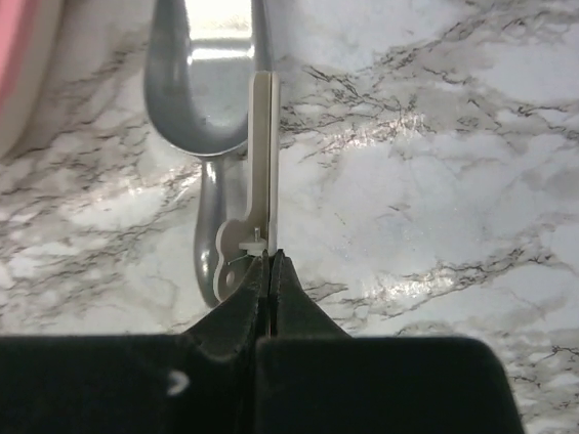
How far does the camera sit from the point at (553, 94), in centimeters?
26.2
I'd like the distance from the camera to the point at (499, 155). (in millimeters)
269
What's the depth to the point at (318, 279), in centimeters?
28.7
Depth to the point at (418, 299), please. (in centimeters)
28.3
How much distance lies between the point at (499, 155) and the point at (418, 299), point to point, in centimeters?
11.3
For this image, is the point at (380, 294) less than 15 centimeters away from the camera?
No
